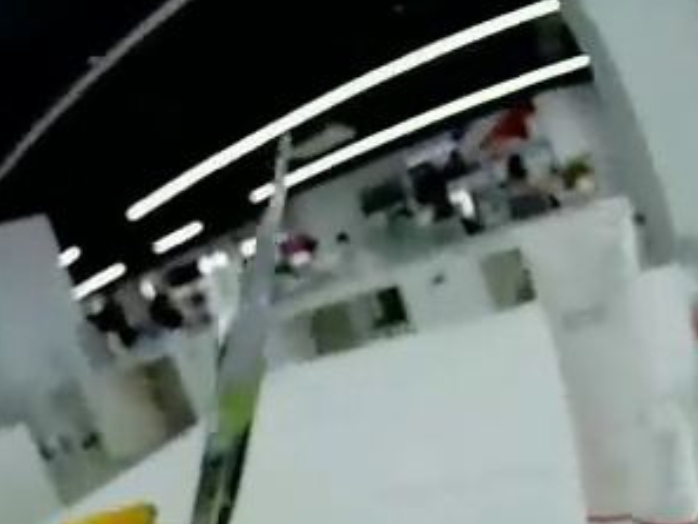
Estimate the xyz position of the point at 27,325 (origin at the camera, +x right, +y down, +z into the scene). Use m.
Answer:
(-2.645, 0.456, 3.487)

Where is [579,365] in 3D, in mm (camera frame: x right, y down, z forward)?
(116, 44, 225)

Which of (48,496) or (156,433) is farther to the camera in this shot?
(156,433)

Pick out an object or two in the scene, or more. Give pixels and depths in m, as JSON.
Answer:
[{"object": "thin flat package", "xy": [236, 395], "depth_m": 0.087}]

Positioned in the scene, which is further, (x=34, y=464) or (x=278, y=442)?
(x=34, y=464)

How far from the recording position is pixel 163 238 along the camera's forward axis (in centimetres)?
496.9

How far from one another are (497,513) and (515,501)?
0.020 metres

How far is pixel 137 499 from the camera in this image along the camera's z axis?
0.568m

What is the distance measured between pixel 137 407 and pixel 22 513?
1908 mm

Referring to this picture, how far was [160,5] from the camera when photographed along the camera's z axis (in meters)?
2.550

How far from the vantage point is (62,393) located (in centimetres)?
343.4

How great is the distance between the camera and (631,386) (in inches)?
8.42

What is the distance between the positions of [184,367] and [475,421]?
9.362 feet

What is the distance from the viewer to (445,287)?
229.5 cm

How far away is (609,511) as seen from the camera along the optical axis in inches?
8.52

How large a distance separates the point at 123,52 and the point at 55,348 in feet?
8.174

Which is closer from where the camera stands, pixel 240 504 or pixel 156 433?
pixel 240 504

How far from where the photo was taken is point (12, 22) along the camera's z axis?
2.136m
